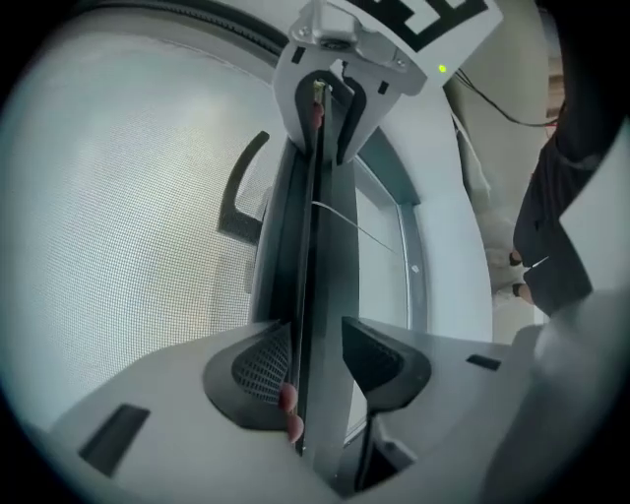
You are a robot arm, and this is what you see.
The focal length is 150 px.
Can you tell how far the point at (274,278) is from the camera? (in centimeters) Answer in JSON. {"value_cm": 10.0}
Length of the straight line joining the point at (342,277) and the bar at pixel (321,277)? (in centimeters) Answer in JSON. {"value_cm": 2.5}
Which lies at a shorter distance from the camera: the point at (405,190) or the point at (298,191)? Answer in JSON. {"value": "point at (298,191)"}
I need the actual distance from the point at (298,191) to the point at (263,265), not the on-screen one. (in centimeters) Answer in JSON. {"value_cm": 7.0}
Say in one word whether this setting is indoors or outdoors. Indoors
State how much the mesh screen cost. The photo doesn't show what the mesh screen cost, so I can't tell.
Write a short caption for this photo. Gripper view of a window frame
